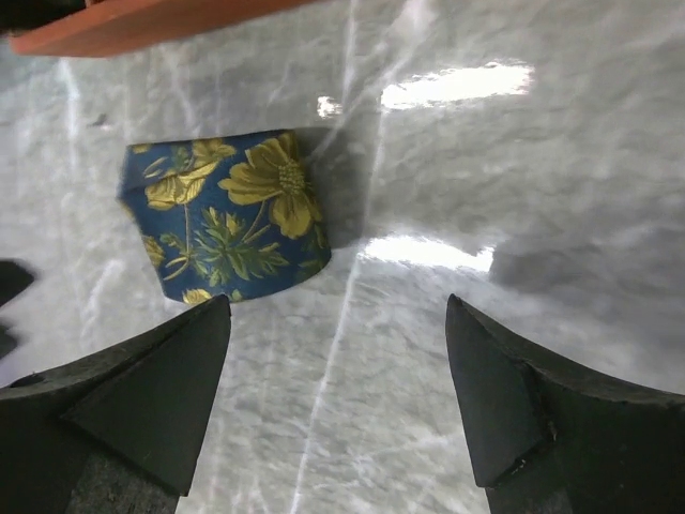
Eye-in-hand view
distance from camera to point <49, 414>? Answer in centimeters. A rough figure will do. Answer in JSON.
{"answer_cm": 6}
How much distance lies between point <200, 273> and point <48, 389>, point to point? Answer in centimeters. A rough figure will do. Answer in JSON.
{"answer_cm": 10}
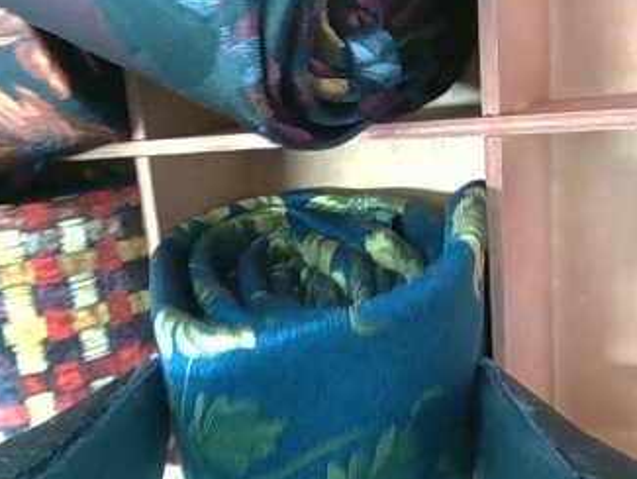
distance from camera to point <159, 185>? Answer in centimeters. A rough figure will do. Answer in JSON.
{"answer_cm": 18}
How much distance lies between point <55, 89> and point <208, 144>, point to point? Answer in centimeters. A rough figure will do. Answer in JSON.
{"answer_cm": 3}
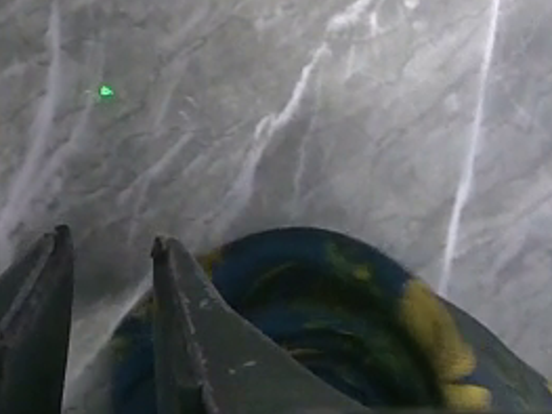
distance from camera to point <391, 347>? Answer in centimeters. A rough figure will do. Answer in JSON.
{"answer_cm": 15}
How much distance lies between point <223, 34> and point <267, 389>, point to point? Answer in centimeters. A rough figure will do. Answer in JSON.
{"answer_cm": 8}
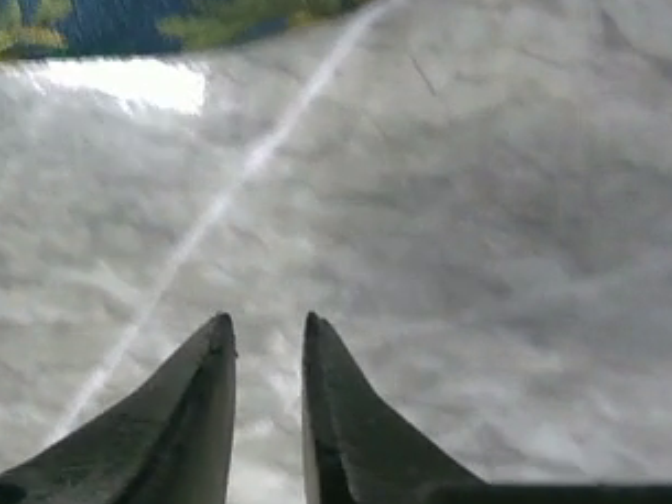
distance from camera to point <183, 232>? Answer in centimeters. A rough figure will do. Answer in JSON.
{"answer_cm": 18}
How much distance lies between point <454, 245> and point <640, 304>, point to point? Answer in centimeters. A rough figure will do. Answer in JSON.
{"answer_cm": 4}
